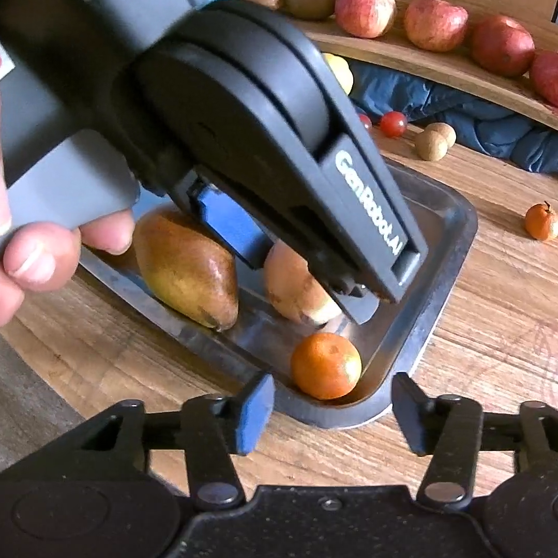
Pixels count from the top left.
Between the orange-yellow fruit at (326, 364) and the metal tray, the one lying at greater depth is the metal tray.
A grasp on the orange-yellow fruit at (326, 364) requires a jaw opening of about 3.2 cm.
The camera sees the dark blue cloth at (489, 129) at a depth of 31.9 cm.
